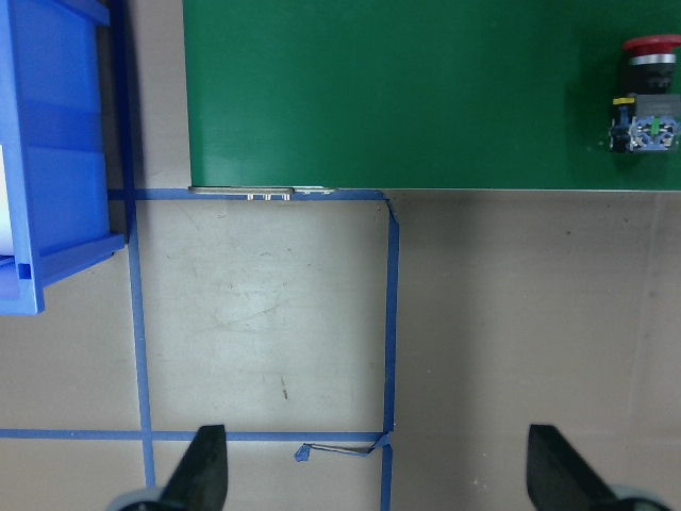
- What's the depth to the surface at [558, 334]?
- Around 479 mm.
- Which one is closer to the lens, the surface at [643, 353] or the surface at [286, 17], in this image?
- Should be the surface at [286, 17].
- From where this photo was taken, how far away is the surface at [474, 99]?
- Close to 371 mm.
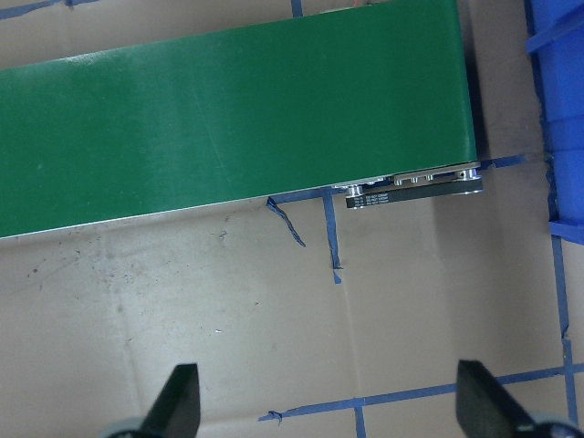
- What's the depth to the surface at [207, 66]?
- Around 375 mm.
- Which one is closer to the lens, the surface at [134, 203] or the surface at [5, 343], in this image?
- Should be the surface at [134, 203].
- From where this photo was taken, how far away is the surface at [250, 97]?
- Close to 376 mm.
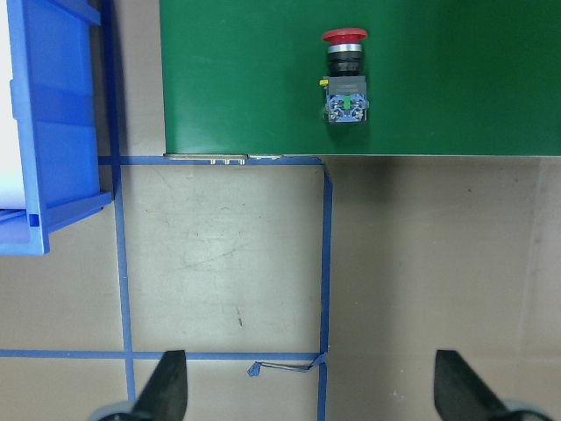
- What's the depth to the surface at [483, 173]?
- Around 464 mm.
- Which one is closer to the lens, the surface at [425, 392] or the surface at [60, 121], in this image?
- Should be the surface at [60, 121].
- From where this photo was taken, how far away is the surface at [281, 334]?
- Close to 506 mm.
